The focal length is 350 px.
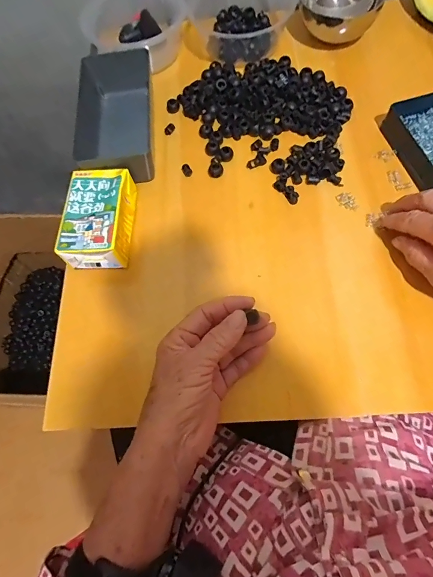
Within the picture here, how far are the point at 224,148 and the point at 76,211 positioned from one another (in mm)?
191

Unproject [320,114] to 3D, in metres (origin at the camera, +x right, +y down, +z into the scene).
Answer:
(0.131, -0.219, 0.435)

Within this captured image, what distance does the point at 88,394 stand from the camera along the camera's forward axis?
1.075 ft

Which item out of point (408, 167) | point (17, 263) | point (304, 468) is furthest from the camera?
point (17, 263)

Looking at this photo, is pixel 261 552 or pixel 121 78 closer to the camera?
pixel 261 552

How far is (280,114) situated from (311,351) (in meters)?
0.307

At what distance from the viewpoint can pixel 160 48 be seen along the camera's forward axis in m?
0.526

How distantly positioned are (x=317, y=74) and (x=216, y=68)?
13.8 centimetres

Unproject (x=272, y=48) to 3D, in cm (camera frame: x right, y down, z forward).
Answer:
(8.1, -34.6, 49.9)

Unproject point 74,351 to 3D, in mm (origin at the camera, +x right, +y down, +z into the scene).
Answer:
(-143, 64, 348)

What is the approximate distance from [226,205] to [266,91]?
176mm

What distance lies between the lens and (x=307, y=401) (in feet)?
1.032

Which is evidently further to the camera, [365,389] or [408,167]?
[408,167]

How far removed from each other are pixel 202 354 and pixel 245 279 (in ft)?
0.410

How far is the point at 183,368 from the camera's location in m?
0.256

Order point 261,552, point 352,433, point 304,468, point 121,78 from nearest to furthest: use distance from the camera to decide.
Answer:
1. point 261,552
2. point 304,468
3. point 352,433
4. point 121,78

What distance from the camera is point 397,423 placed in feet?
1.034

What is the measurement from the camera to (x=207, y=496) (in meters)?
0.298

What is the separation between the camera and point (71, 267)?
0.383 meters

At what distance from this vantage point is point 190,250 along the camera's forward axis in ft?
1.273

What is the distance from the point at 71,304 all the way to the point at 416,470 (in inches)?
13.69

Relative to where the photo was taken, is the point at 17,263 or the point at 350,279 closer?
the point at 350,279

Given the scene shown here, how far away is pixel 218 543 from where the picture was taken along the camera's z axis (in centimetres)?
25.7
